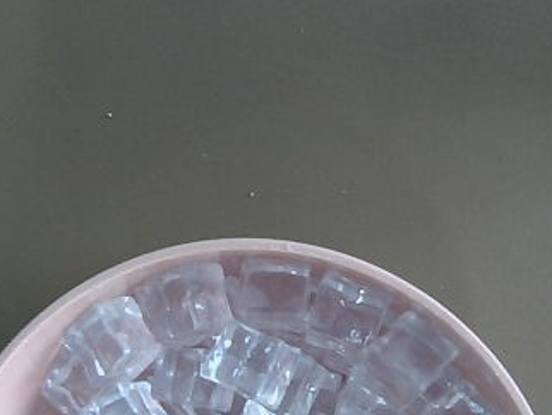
1. Check whether the spot at pixel (x=314, y=105) lies at a greater depth than the spot at pixel (x=316, y=354). Write 1 for yes and 0 for no.
1
2. From the camera, how far is the spot at pixel (x=79, y=26)?
About 34.5 centimeters
3. Calculate the distance from the spot at pixel (x=314, y=105) to the spot at pixel (x=79, y=26).
About 10.6 centimeters
4. The spot at pixel (x=408, y=263): how much farther than the spot at pixel (x=225, y=275)?
About 7.2 centimeters
5. Less than 82 centimeters between the lens and the spot at pixel (x=69, y=35)? Write 1 for yes and 0 for no.
1
